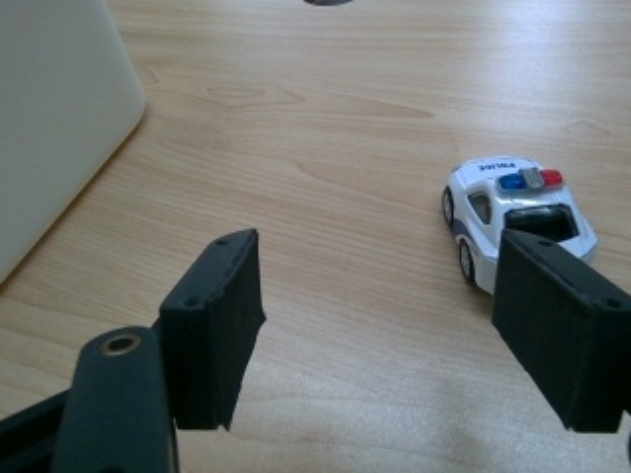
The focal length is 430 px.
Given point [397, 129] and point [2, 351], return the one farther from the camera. point [397, 129]
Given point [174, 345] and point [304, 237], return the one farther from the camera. point [304, 237]
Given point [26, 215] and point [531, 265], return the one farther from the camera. point [26, 215]
